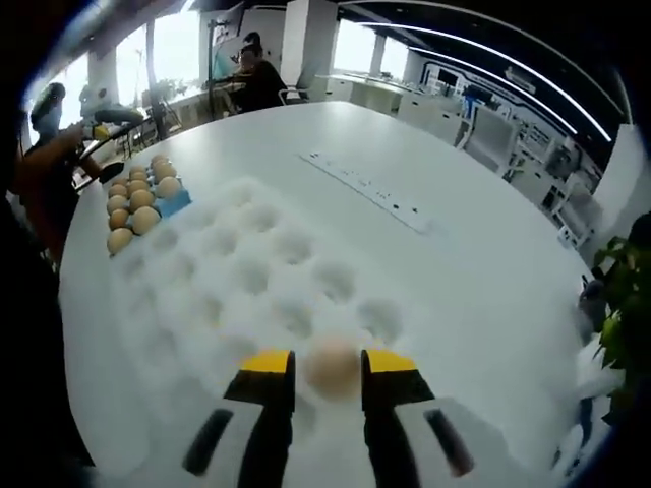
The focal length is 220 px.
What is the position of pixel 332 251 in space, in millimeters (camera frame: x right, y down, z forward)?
(3, 1, 205)

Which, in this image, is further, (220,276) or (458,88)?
(458,88)

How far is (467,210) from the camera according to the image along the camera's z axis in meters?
0.350

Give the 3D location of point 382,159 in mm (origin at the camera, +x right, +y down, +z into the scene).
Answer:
(121, -203, 435)

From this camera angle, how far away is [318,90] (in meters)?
2.853

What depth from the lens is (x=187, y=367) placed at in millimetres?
119

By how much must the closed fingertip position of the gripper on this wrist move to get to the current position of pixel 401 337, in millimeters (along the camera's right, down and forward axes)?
(52, 20, 40)

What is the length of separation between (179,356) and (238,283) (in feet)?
0.273

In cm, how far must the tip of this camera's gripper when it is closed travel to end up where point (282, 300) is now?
6.4

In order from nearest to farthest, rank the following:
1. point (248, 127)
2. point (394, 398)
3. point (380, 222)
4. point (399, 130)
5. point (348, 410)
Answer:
point (394, 398) < point (348, 410) < point (380, 222) < point (248, 127) < point (399, 130)

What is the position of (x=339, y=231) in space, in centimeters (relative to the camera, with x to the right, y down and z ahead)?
(1.4, -2.4, 27.1)

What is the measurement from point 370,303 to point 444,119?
2493 millimetres

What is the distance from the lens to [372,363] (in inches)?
3.54

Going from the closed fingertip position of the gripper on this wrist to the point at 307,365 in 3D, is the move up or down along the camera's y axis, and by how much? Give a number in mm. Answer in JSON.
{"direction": "down", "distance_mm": 25}

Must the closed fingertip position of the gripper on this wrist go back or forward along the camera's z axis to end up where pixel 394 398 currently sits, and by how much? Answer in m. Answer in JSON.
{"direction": "back", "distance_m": 0.064}

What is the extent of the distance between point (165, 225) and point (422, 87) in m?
6.776

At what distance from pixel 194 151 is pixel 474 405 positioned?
2.203 ft

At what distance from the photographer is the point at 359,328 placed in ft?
0.529

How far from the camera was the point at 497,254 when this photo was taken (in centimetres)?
28.2

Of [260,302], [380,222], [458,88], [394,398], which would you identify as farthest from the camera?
[458,88]

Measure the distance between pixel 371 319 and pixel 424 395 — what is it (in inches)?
4.22

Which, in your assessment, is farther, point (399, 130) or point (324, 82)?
point (324, 82)

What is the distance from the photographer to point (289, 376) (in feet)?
0.270

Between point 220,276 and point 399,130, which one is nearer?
point 220,276

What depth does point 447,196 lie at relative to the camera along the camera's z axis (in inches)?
14.55

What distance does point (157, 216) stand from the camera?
0.204 m

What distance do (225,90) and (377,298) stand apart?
87.69 inches
